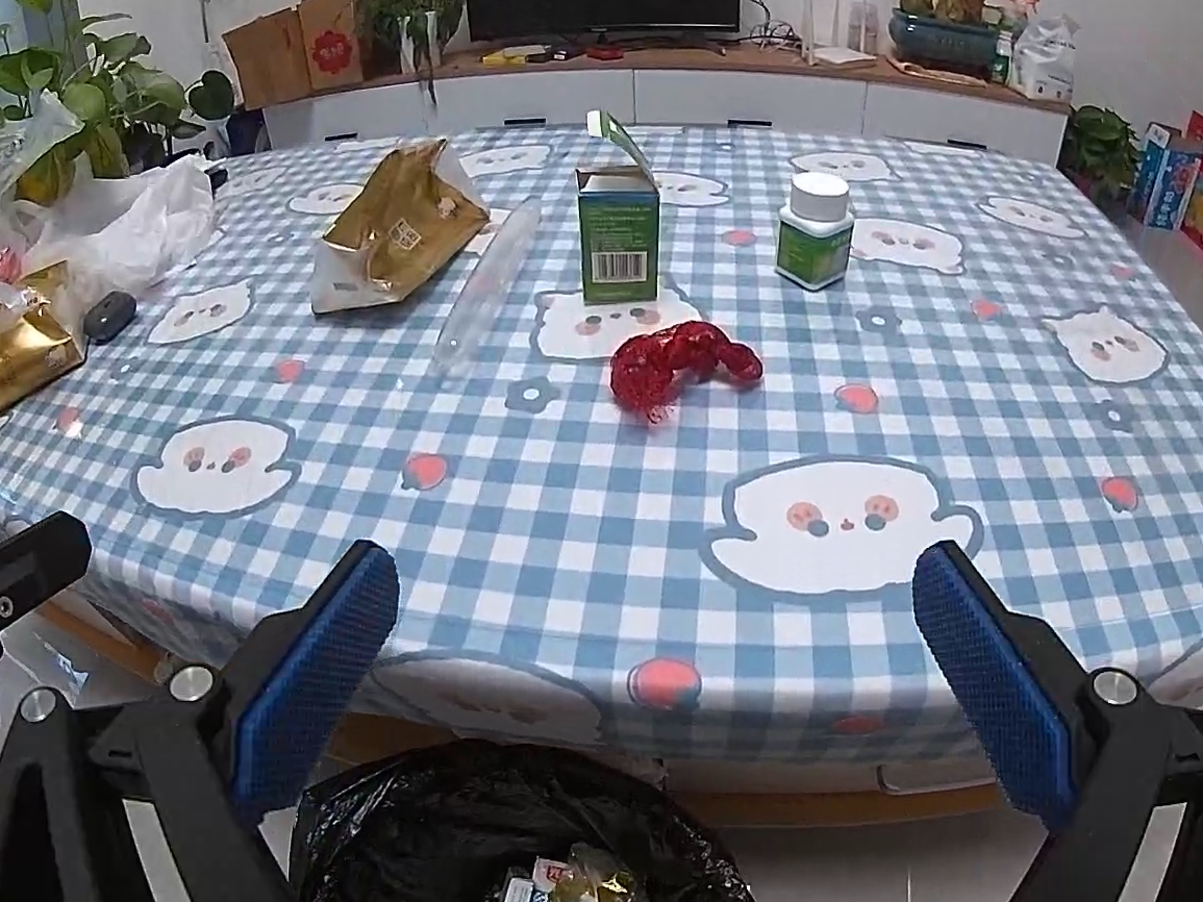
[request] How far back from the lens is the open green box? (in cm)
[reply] 37.9 cm
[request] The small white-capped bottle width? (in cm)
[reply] 4.9 cm
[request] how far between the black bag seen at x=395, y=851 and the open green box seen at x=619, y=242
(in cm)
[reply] 45.4 cm
